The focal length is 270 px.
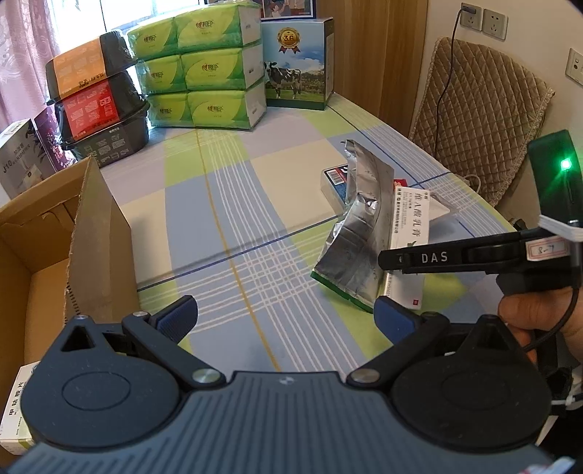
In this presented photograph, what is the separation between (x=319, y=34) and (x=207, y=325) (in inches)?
20.60

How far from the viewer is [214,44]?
377 mm

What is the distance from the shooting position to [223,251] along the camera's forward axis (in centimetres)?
31.6

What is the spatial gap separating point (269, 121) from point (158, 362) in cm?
53.3

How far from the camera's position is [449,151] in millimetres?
754

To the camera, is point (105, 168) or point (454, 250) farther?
point (105, 168)

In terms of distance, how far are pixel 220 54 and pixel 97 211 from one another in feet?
1.109

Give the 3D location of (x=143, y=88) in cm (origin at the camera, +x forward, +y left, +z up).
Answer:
(47.4, 31.3, 31.3)

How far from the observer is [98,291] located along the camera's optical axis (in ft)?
0.577

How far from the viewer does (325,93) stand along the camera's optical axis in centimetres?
52.3

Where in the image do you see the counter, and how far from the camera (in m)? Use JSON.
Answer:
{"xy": [218, 204], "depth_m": 0.371}

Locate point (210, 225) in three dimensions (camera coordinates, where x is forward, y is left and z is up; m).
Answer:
(0.345, 0.099, 0.008)

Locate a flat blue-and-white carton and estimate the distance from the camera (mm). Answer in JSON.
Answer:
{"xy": [333, 182], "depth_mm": 339}

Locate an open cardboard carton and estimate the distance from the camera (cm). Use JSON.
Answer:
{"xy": [91, 233], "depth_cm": 19.8}

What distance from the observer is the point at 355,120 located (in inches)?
20.43

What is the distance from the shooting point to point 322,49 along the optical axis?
44.6cm

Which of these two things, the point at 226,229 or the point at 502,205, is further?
the point at 502,205

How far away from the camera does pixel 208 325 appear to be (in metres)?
0.255

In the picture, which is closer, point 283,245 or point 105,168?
point 283,245

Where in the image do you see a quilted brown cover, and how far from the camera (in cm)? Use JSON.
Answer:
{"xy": [477, 109], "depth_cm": 59.8}

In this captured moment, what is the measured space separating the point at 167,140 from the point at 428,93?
2.642 ft

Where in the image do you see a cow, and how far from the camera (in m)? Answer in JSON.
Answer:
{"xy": [283, 75], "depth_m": 0.509}
